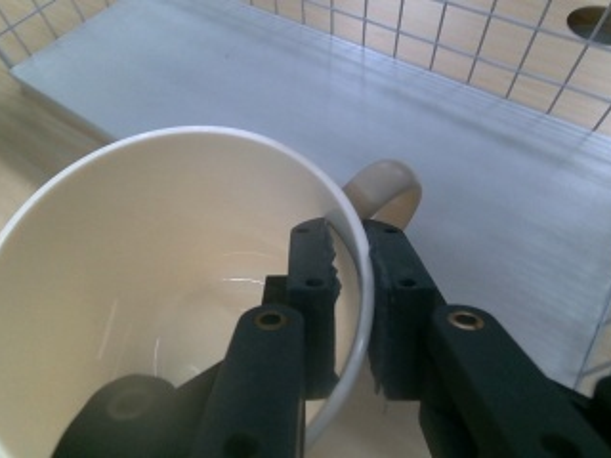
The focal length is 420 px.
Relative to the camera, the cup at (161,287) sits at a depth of 18.1 centimetres.
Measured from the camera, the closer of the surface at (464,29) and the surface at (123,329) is the surface at (123,329).
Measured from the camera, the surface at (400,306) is 7.7 centimetres away.
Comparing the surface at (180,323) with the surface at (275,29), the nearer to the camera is the surface at (180,323).
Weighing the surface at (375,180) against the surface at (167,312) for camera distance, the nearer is the surface at (375,180).
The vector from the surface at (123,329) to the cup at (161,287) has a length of 2.3 centimetres.
